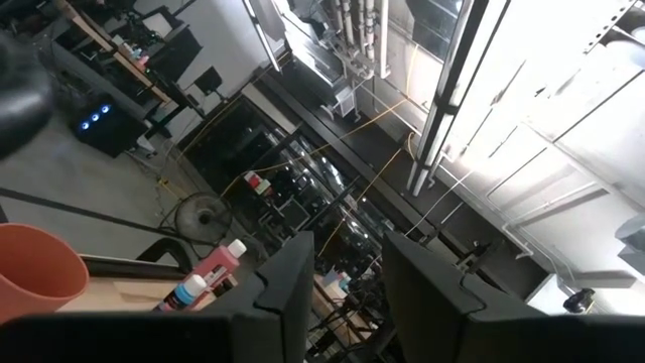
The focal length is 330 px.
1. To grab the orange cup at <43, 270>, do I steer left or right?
left
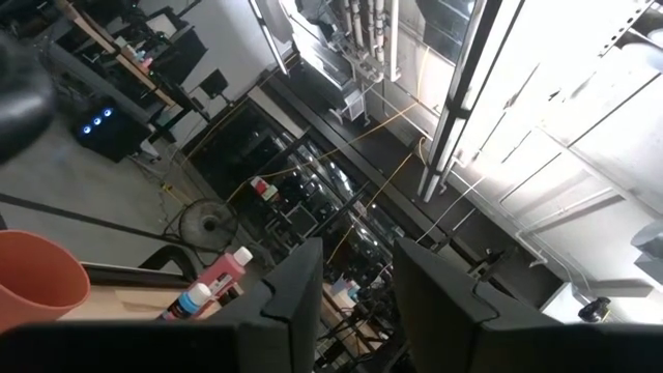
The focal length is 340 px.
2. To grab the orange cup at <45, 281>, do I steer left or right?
left
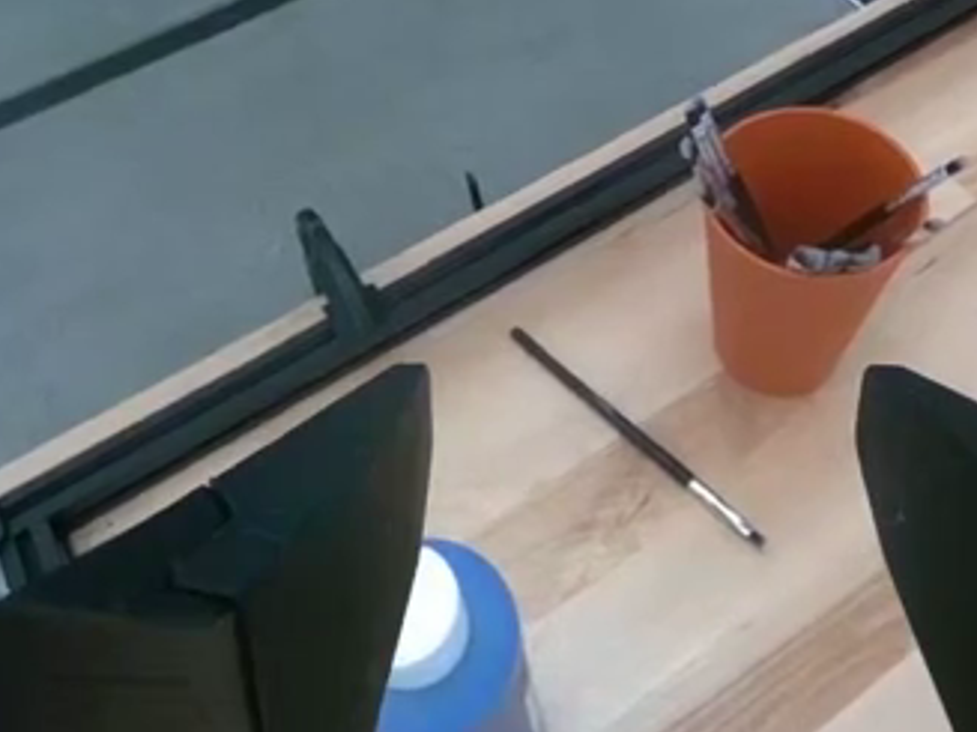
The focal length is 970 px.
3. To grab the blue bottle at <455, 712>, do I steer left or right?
left
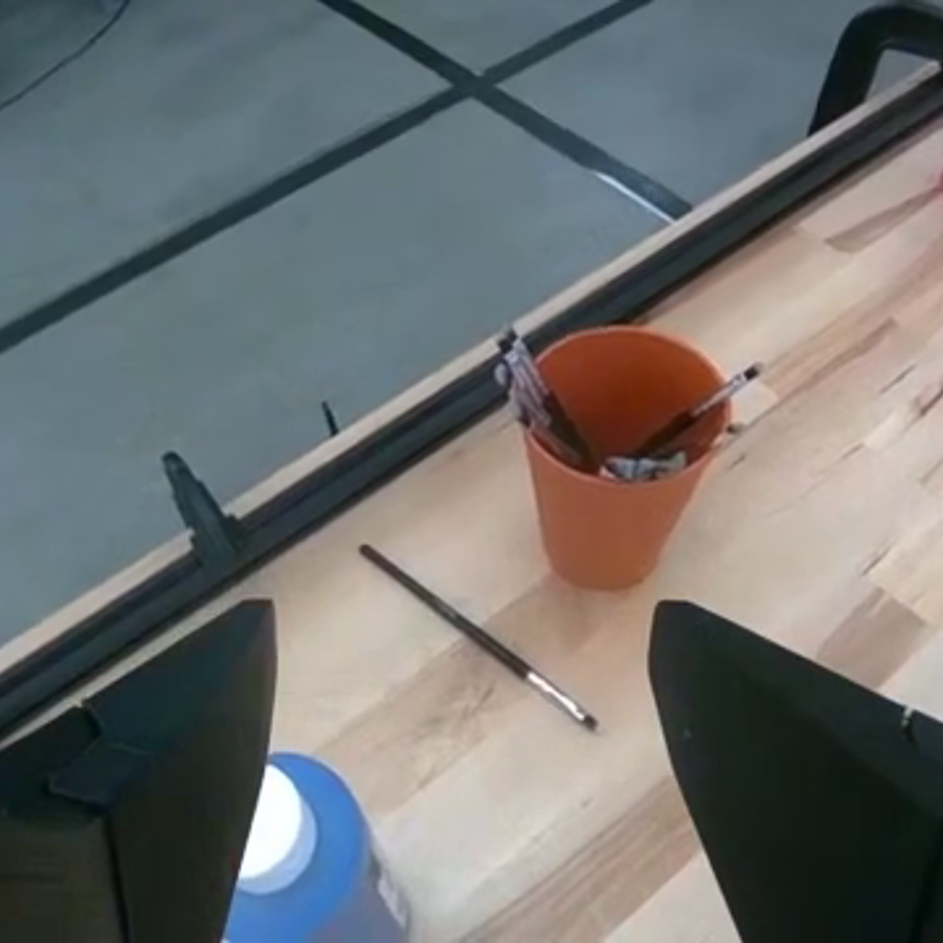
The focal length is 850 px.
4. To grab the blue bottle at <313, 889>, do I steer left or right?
left
